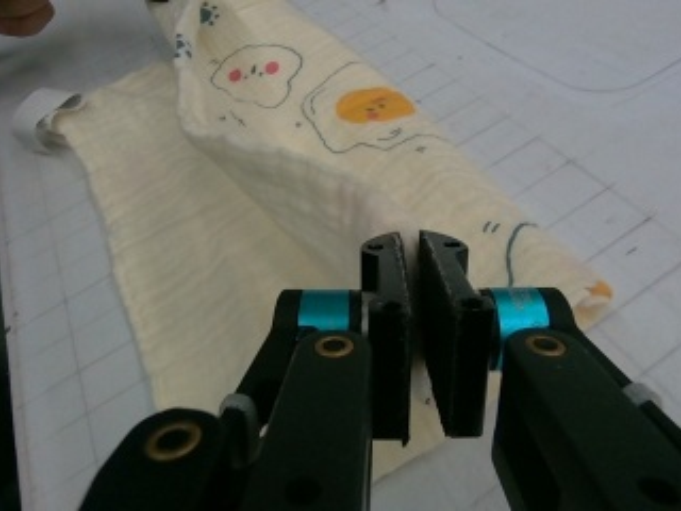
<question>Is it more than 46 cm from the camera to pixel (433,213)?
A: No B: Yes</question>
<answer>A</answer>
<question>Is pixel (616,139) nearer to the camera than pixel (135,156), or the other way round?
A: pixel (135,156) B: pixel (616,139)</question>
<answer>B</answer>
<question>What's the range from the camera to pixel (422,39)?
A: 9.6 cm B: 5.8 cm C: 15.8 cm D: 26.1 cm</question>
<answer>D</answer>
